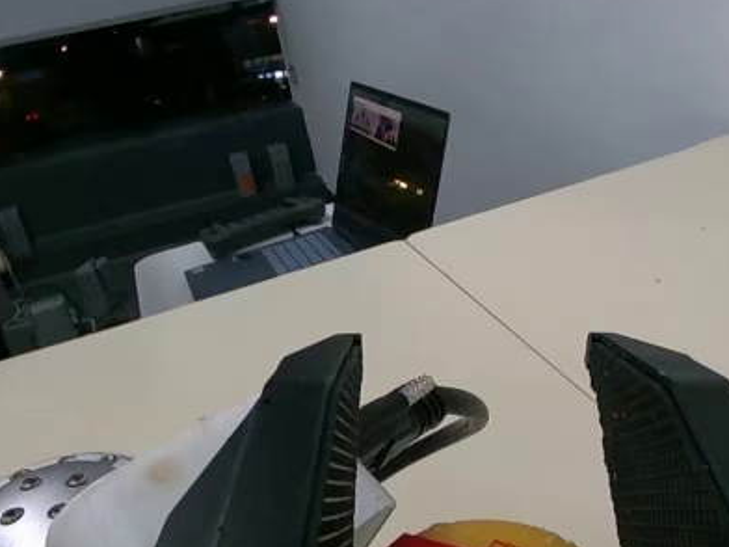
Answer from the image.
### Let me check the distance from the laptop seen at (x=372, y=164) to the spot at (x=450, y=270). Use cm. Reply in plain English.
The Euclidean distance from the laptop seen at (x=372, y=164) to the spot at (x=450, y=270) measures 41.3 centimeters.

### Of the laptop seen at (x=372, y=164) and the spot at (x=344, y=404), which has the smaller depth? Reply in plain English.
The laptop seen at (x=372, y=164) and the spot at (x=344, y=404) differ in depth, and the closer of them is the spot at (x=344, y=404).

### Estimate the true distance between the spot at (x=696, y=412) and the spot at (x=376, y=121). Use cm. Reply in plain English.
The direct distance between the spot at (x=696, y=412) and the spot at (x=376, y=121) works out to 93.7 centimeters.

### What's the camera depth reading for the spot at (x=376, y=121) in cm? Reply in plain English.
The z-distance from the camera to the spot at (x=376, y=121) is 98.2 centimeters.

